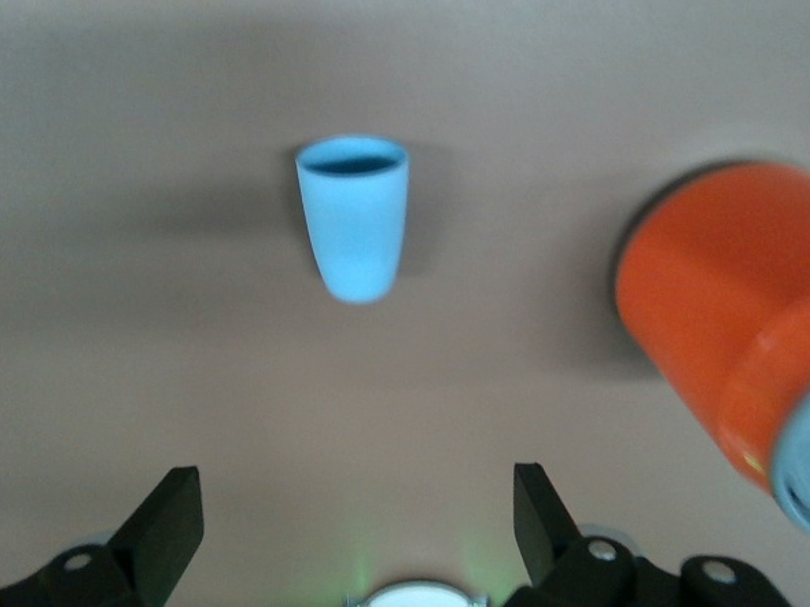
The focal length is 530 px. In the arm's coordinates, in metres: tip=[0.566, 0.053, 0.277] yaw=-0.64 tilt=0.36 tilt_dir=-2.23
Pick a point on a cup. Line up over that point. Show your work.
Cup: pixel (369, 243)
Spot straight below the gripper: (375, 221)
Error right in the picture ≈ -0.004 m
Error up in the picture ≈ -0.017 m
Picture right, in the arm's axes = (cos(yaw), sin(yaw)) = (cos(-0.64), sin(-0.64)) = (0.802, -0.597)
Picture up, in the arm's axes = (-sin(yaw), cos(yaw)) = (0.597, 0.802)
Move = error right × picture right + error up × picture up = -0.004 × (0.802, -0.597) + (-0.017) × (0.597, 0.802) = (-0.013, -0.011) m
New position = tip + move = (0.566, 0.053) + (-0.013, -0.011) = (0.553, 0.042) m
Distance to move = √((-0.013)² + (-0.011)²) = 0.017 m
Lined up to begin with (within 0.02 m)? 0.017 < 0.02, so yes
